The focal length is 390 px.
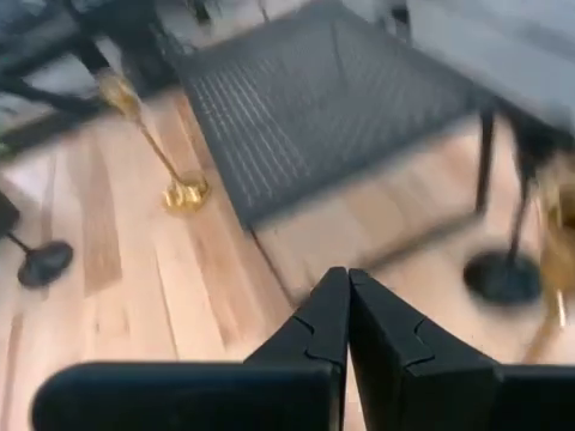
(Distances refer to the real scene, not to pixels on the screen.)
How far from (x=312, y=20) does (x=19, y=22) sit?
0.852 m

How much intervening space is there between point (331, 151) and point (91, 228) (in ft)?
1.205

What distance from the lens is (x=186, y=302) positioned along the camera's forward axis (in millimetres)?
398

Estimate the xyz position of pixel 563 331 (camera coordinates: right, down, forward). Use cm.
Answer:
(21.6, 9.0, 28.8)

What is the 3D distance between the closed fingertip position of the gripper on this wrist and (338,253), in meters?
0.284

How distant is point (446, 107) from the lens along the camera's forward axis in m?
0.283

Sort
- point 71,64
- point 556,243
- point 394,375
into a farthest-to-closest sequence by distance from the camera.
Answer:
1. point 71,64
2. point 556,243
3. point 394,375

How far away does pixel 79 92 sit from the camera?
2.341 ft

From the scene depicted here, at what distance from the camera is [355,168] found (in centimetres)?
26.6

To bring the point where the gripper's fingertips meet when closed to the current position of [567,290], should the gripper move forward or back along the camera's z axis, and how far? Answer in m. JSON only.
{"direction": "forward", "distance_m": 0.105}

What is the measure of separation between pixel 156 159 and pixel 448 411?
581 millimetres

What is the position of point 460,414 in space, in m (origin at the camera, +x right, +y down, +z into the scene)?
(0.019, 0.021, 0.040)

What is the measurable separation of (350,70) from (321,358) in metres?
0.331

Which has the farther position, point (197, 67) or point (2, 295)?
point (2, 295)

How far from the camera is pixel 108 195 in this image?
548 millimetres

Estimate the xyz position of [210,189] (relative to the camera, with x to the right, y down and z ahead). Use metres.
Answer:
(-0.097, -0.032, 0.502)

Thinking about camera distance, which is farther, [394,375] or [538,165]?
[538,165]

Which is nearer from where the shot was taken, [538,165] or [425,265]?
[538,165]

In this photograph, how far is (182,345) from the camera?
36.7 cm

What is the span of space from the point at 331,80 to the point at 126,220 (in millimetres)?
315

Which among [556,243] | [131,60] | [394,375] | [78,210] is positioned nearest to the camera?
[394,375]

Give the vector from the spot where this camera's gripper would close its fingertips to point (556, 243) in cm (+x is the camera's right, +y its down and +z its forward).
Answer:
(13.2, -0.4, 9.8)

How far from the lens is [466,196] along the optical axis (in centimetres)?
39.4

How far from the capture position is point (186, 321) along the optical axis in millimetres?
384

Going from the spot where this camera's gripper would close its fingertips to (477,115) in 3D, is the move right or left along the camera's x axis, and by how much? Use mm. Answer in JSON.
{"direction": "right", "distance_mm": 120}

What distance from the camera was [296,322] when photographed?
72 millimetres

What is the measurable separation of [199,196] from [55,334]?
212 millimetres
